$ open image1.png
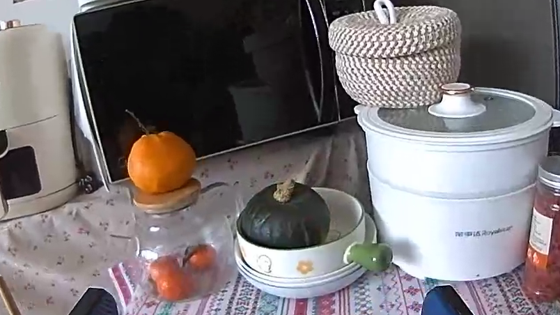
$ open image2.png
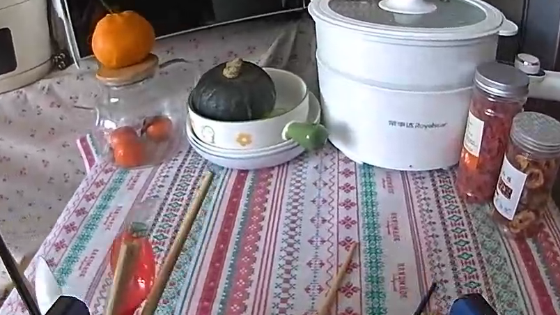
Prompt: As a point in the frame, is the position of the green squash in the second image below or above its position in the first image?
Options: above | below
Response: above

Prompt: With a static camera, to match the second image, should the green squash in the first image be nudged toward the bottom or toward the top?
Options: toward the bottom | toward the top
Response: toward the top

